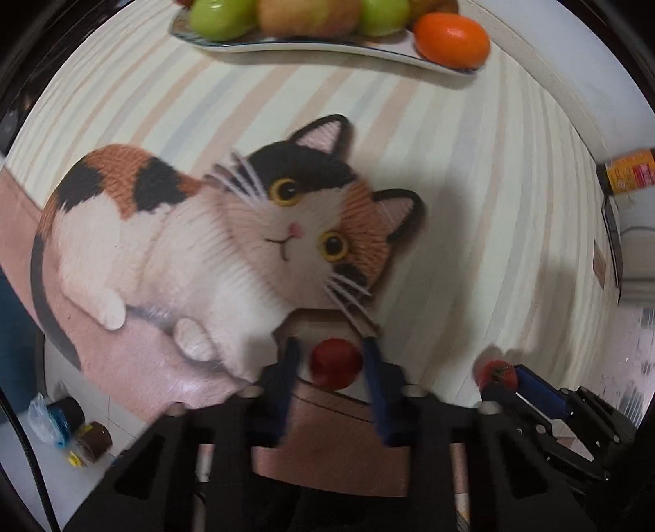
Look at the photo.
Between the spot at pixel [466, 165] and the spot at pixel [302, 439], which is nearer the lens?
The spot at pixel [302, 439]
how far away is the spot at pixel [159, 280] from the spot at pixel [501, 373]
Use cm. A rough figure will do.
21cm
Give the depth of the spot at pixel [471, 233] relative to the camera. Use cm. A rough figure will do.
15cm
Work out how far the spot at pixel [253, 191] is from the camera's viewpoint. Use cm. A rough figure will do.
13cm
Estimate the true distance between the spot at pixel [253, 191] and the spot at pixel [471, 233]. Use cm. A rough figure will do.
14cm
How far does the spot at pixel [159, 280] lie from the point of view of this shot, in cm? A rough figure will do.
12cm
Estimate depth: the spot at pixel [144, 244]. Use cm. A rough figure will do.
11cm
please estimate depth for the spot at pixel [501, 373]
Use cm. A rough figure will do.
12cm
